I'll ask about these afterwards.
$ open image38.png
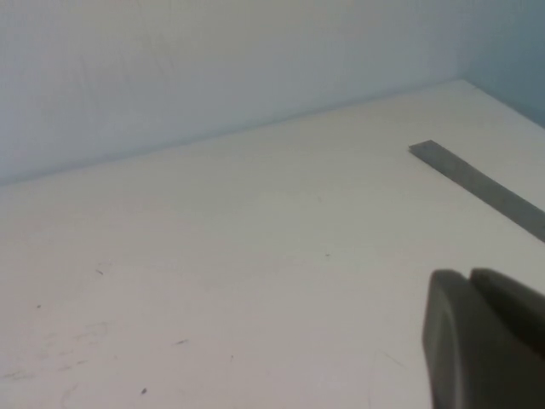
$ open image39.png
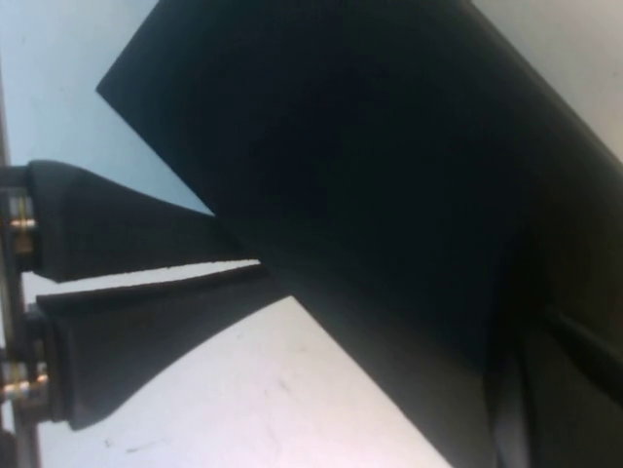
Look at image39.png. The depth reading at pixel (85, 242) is 121 mm.
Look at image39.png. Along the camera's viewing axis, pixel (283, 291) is 152 mm out.
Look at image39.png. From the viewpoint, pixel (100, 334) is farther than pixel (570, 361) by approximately 23 mm.
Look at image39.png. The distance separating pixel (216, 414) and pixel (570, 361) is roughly 150 mm.
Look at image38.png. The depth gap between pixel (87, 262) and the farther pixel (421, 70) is 229 mm.
